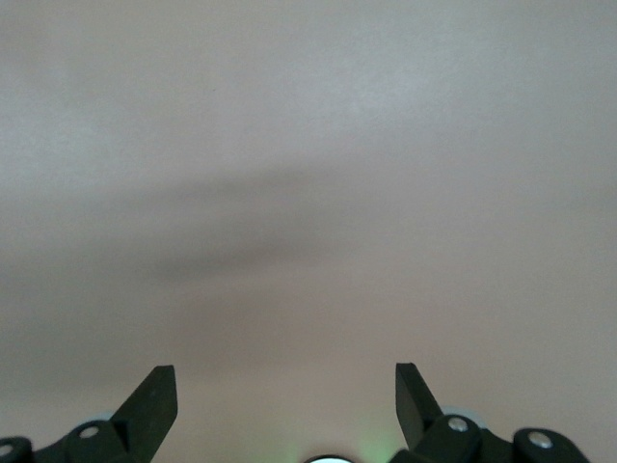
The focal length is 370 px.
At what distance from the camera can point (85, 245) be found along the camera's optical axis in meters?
0.60

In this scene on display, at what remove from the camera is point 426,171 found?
1.827 feet

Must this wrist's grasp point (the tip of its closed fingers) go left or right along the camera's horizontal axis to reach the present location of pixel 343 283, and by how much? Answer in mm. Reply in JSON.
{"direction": "right", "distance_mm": 64}

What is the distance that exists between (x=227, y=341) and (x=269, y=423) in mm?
187

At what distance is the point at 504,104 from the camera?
0.53m

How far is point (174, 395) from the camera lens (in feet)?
0.49

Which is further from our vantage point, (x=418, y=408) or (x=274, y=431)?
(x=274, y=431)

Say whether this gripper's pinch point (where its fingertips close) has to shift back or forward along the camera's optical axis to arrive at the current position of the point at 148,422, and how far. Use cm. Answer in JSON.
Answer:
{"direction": "back", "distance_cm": 4.0}

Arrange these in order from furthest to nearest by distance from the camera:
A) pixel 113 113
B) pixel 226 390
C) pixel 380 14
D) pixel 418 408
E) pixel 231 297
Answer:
pixel 226 390 > pixel 231 297 > pixel 113 113 > pixel 380 14 > pixel 418 408

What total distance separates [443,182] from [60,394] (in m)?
0.77

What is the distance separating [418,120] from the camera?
0.54 m

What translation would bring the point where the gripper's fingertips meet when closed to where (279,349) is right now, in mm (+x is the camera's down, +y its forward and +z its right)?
(143, 484, -45)

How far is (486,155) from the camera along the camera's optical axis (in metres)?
0.55

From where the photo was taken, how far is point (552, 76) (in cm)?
51.6

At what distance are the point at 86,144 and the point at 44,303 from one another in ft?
0.95

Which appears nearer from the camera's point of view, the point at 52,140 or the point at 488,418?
the point at 52,140

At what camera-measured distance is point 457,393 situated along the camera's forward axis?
66.3 cm

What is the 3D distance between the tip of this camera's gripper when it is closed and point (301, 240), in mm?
430

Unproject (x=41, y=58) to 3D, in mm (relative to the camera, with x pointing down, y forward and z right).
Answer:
(-248, 525, -382)

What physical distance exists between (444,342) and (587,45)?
48.5 cm

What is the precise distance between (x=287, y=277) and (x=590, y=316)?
19.99 inches

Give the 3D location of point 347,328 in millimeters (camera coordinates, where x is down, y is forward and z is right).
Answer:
(162, 634, 62)

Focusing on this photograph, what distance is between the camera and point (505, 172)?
1.819 feet

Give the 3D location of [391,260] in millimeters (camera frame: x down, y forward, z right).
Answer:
(45, 598, 129)

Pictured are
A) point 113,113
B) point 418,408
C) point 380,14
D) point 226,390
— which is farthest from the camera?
point 226,390

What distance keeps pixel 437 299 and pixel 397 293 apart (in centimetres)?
6.7

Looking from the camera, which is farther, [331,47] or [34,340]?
[34,340]
